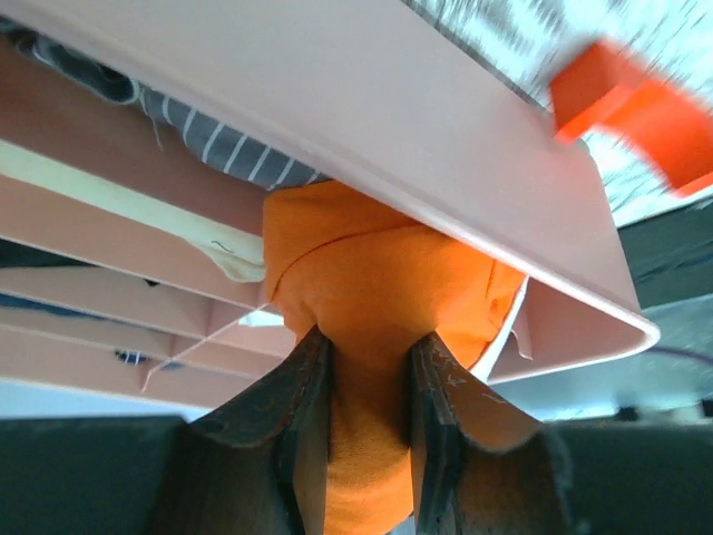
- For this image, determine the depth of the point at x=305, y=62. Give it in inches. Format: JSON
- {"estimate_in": 4.0}
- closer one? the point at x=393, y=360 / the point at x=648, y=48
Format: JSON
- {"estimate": "point at x=393, y=360"}
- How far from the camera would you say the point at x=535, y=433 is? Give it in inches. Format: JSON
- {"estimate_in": 1.4}
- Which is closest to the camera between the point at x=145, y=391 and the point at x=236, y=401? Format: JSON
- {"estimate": "point at x=236, y=401"}
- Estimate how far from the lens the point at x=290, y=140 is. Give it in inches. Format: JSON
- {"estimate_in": 3.7}
